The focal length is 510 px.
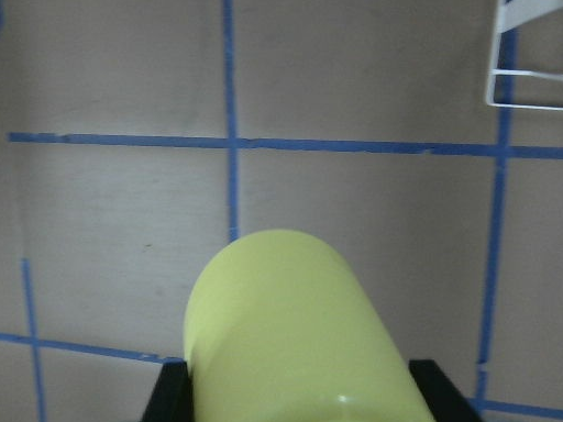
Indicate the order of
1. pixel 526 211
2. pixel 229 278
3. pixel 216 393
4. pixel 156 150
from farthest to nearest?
1. pixel 156 150
2. pixel 526 211
3. pixel 229 278
4. pixel 216 393

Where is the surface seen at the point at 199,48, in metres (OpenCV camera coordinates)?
(-0.077, -0.152, 0.469)

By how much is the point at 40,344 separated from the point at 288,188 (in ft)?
1.167

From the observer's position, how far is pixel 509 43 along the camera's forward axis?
1.357ft

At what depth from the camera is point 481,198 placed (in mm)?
447

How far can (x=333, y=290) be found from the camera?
14.9 cm

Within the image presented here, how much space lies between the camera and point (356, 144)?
0.459 metres

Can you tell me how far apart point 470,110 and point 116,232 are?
36.5cm

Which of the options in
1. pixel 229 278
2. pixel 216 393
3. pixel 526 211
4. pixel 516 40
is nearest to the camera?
pixel 216 393

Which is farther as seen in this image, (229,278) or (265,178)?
(265,178)

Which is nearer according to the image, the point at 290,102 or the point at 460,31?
the point at 460,31

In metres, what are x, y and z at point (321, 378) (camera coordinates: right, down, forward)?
(0.009, 0.037, 0.113)

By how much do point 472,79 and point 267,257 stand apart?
334mm

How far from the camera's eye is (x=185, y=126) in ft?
1.607

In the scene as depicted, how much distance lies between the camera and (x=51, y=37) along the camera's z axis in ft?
1.633

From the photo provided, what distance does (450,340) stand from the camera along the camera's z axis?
1.583ft

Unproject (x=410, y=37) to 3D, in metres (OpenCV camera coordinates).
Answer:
(0.109, -0.146, 0.429)

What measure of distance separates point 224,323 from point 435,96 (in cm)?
35.3

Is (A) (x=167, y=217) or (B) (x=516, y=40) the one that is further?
(A) (x=167, y=217)

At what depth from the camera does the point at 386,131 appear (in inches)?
17.76

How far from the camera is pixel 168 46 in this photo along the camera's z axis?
0.475 metres

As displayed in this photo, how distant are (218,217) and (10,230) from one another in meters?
0.249

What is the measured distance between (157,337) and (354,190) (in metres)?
0.268
